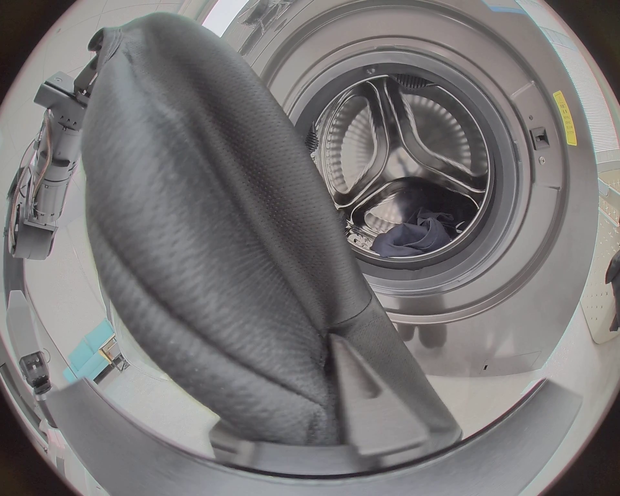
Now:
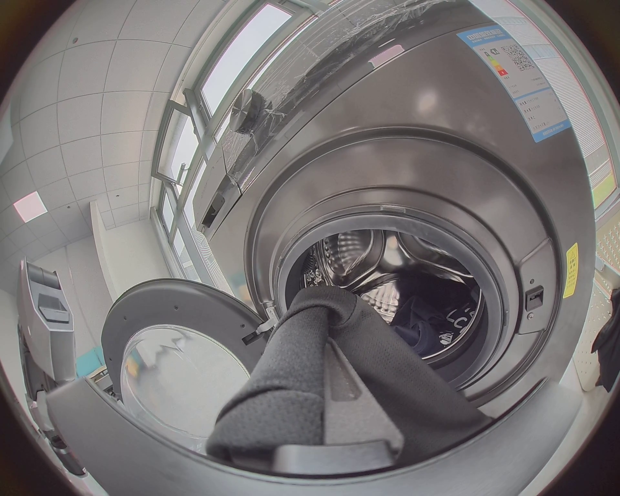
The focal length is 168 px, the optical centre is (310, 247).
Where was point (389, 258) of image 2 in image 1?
[393, 168]
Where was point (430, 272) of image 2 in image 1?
[436, 183]
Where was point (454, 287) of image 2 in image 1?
[461, 203]
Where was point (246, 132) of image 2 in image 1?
[253, 22]
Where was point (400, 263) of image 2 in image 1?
[404, 172]
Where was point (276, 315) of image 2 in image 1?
hidden
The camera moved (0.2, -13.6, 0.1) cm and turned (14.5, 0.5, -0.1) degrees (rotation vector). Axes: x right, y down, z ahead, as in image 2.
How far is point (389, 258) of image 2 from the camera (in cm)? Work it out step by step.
Match in image 1: (393, 168)
Lens distortion: too large to triangulate
Estimated depth: about 42.6 cm
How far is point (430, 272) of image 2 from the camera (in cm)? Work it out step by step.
Match in image 1: (436, 183)
Lens distortion: too large to triangulate
Estimated depth: about 37.9 cm
